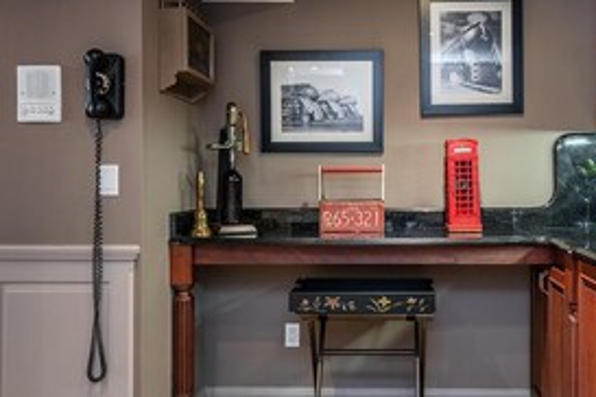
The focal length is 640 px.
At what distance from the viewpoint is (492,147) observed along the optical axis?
10.4ft

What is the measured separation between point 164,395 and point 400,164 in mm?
1552

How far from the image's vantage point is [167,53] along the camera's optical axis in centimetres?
272

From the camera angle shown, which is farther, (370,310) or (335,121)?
(335,121)

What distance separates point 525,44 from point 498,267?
114 cm

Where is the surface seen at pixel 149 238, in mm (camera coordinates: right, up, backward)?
(-579, -164, -2684)

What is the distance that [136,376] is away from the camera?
8.55 feet

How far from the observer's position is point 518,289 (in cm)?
311

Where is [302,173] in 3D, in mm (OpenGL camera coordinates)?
(41, 129, -3319)

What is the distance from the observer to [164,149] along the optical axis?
9.29ft

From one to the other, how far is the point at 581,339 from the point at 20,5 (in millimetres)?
2448

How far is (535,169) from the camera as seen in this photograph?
3.13 m

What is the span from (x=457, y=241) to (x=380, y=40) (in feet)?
3.89

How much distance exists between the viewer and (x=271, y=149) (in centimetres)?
332

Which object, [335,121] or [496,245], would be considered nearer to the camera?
[496,245]

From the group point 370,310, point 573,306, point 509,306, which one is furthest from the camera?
point 509,306

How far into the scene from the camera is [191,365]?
293 cm

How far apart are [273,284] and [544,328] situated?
1.35m

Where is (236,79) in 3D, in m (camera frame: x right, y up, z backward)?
(-0.29, 0.61, -3.34)

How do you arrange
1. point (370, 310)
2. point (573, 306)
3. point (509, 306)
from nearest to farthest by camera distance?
point (573, 306) → point (370, 310) → point (509, 306)

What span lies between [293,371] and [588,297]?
5.50ft

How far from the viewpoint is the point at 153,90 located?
8.81 feet

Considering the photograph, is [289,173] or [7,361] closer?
[7,361]
